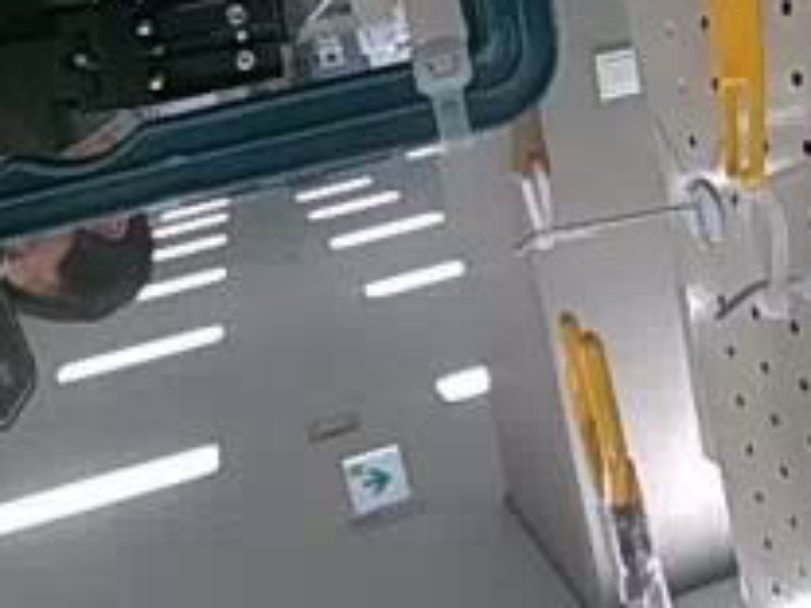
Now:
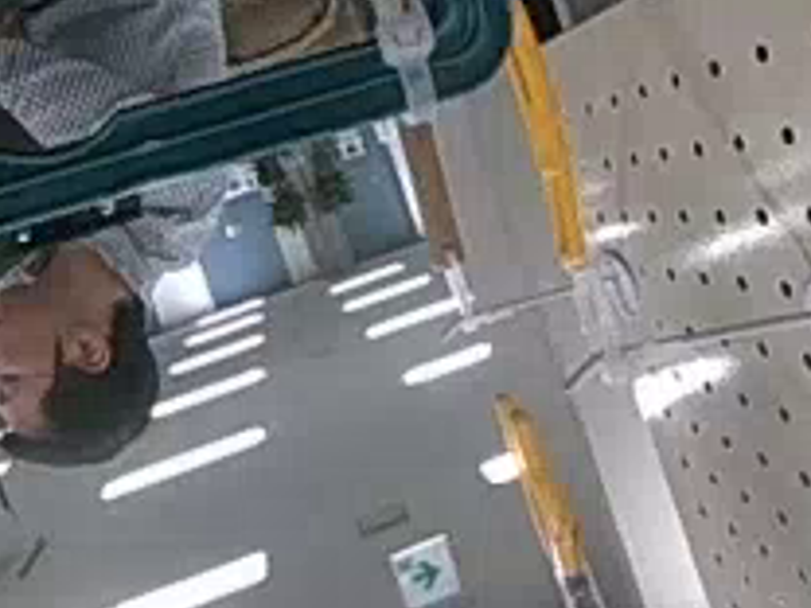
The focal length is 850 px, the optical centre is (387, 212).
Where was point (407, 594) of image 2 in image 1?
[357, 497]
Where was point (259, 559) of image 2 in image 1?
[211, 451]
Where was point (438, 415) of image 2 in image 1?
[399, 329]
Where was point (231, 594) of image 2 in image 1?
[183, 482]
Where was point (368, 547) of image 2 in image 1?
[319, 450]
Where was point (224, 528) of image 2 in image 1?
[180, 418]
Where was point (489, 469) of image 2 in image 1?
[445, 387]
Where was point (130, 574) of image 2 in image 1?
[83, 456]
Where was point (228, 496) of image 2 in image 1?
[184, 389]
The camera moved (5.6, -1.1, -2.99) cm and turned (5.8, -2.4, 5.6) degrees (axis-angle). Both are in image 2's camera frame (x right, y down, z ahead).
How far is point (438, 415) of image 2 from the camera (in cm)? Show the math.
In image 1: (399, 329)
Lens distortion: small
Corrected for the turn = (399, 329) rotated by (-5.8, 2.4, -5.6) degrees = (451, 415)
Parallax in x = 451 - 438 = 13 px
Pixels from centre = 451 - 387 = 64 px
Depth = (focal length * move right - pixels from centre * move ahead) / parallax = (850 * 5.6 - 64 * (-2.99)) / 13 = (4760 - (-191.36)) / 13 = 4951.36 / 13 = 380.9 cm
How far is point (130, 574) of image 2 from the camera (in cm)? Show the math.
In image 1: (83, 456)
Lens distortion: small
Corrected for the turn = (83, 456) rotated by (-5.8, 2.4, -5.6) degrees = (142, 576)
Parallax in x = 142 - 130 = 12 px
Pixels from centre = 142 - 387 = -245 px
Depth = (focal length * move right - pixels from centre * move ahead) / parallax = (850 * 5.6 - (-245) * (-2.99)) / 12 = (4760 - 732.55) / 12 = 4027.45 / 12 = 335.6 cm
